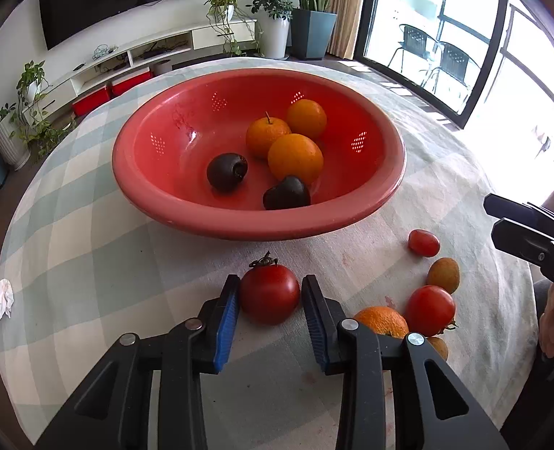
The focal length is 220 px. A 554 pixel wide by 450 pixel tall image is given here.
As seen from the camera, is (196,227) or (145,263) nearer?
(196,227)

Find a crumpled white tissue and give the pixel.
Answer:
(0, 299)

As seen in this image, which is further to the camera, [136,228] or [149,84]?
[149,84]

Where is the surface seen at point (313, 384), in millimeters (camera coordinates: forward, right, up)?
(98, 20, -87)

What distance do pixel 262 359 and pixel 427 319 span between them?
0.10m

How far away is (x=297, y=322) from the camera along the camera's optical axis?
4.65 inches

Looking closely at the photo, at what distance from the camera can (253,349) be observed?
0.11 meters

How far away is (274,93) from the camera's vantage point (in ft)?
0.64

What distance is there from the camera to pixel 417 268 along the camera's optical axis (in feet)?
0.46

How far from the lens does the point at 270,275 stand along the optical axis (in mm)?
107

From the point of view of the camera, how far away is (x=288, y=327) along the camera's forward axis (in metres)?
0.12

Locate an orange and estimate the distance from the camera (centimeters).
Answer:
(381,321), 9.4 centimeters

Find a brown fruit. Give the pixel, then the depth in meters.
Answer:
(443, 275), 0.117 meters

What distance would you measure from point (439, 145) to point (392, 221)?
18.8cm

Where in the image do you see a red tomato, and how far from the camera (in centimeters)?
(270,299), 10.2 centimeters

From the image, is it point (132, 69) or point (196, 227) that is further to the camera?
point (132, 69)

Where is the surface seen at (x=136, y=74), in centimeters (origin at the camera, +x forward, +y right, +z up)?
(122.1, -111.5, 120.6)

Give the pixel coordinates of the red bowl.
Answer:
[242,228]

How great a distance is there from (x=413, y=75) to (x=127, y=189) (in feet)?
8.72

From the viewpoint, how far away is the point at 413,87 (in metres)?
1.58

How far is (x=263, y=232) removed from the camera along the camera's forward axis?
79 mm

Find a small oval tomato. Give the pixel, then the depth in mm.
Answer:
(424, 243), 136 mm

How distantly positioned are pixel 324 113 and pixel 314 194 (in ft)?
0.25
